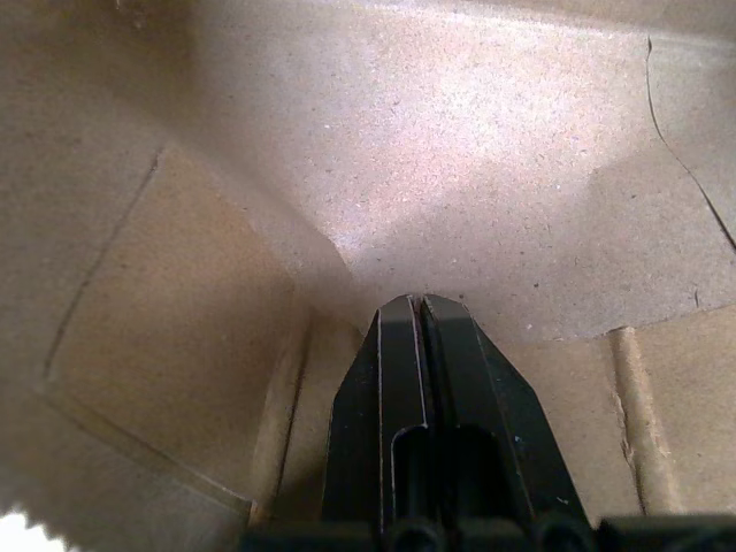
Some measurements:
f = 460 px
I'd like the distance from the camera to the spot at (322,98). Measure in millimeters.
112 mm
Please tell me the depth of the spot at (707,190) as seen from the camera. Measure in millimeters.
115 mm
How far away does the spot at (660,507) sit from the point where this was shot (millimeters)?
84 mm
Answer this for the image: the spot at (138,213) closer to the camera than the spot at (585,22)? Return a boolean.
True
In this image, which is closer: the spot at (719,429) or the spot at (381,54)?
The spot at (719,429)
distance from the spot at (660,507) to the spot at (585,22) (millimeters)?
119 mm
